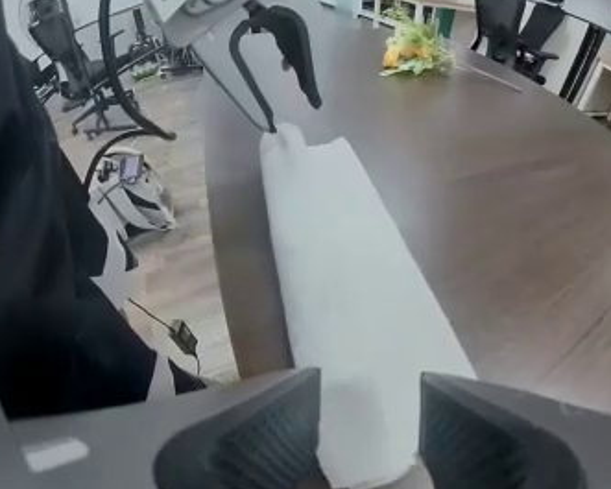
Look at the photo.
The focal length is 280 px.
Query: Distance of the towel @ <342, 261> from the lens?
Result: Depth: 21.2 centimeters.
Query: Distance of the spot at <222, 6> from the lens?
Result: Depth: 16.3 centimeters.
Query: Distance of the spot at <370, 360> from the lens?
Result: Depth: 16.3 centimeters.
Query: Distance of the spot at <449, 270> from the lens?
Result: Depth: 19.8 centimeters.
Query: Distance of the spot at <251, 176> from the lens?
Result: Depth: 28.8 centimeters.
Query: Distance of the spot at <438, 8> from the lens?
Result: Depth: 261.5 centimeters.
